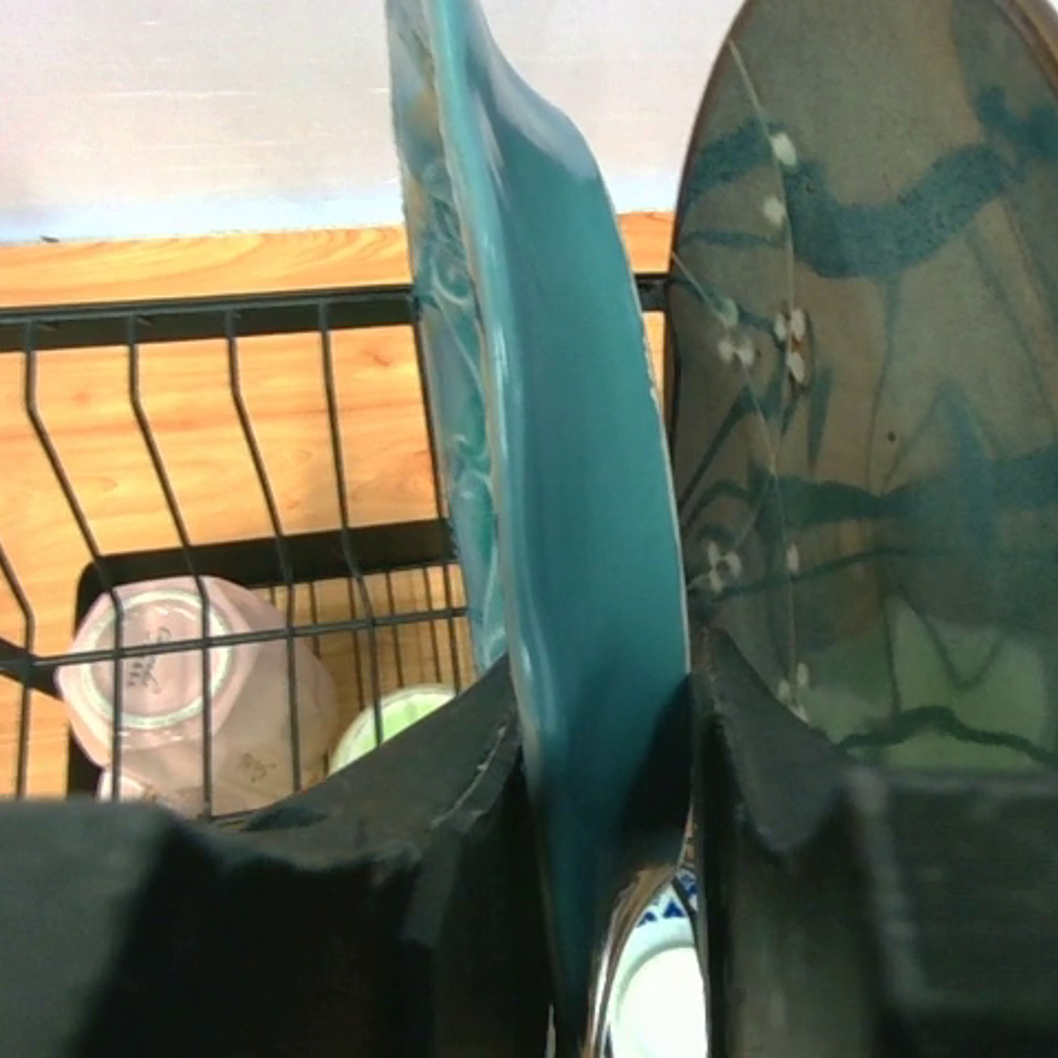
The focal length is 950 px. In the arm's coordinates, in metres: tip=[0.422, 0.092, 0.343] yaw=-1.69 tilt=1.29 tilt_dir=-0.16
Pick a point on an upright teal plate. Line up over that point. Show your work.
Upright teal plate: pixel (560, 439)
Spot straight below the gripper: (631, 637)
Gap right in the picture ≈ -0.014 m
Gap up in the picture ≈ 0.009 m
Picture right, in the arm's axes = (cos(yaw), sin(yaw)) = (cos(-1.69), sin(-1.69)) = (-0.119, -0.993)
Picture up, in the arm's axes = (-sin(yaw), cos(yaw)) = (0.993, -0.119)
Move = gap right × picture right + gap up × picture up = -0.014 × (-0.119, -0.993) + 0.009 × (0.993, -0.119) = (0.011, 0.013) m
Goal = tip + move = (0.422, 0.092) + (0.011, 0.013) = (0.433, 0.105) m
Length of the move = √(0.011² + 0.013²) = 0.017 m
Lined up before the move (within 0.02 m)? 0.017 < 0.02, so yes
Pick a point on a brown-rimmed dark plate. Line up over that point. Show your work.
Brown-rimmed dark plate: pixel (935, 397)
Spot straight below the gripper: (631, 637)
Gap right in the picture ≈ 0.041 m
Gap up in the picture ≈ 0.030 m
Picture right, in the arm's axes = (cos(yaw), sin(yaw)) = (cos(-1.69), sin(-1.69)) = (-0.119, -0.993)
Picture up, in the arm's axes = (-sin(yaw), cos(yaw)) = (0.993, -0.119)
Move = gap right × picture right + gap up × picture up = 0.041 × (-0.119, -0.993) + 0.030 × (0.993, -0.119) = (0.025, -0.044) m
Goal = tip + move = (0.422, 0.092) + (0.025, -0.044) = (0.447, 0.048) m
Length of the move = √(0.025² + (-0.044)²) = 0.051 m
Lined up before the move (within 0.02 m)? 0.051 ≥ 0.02, so no
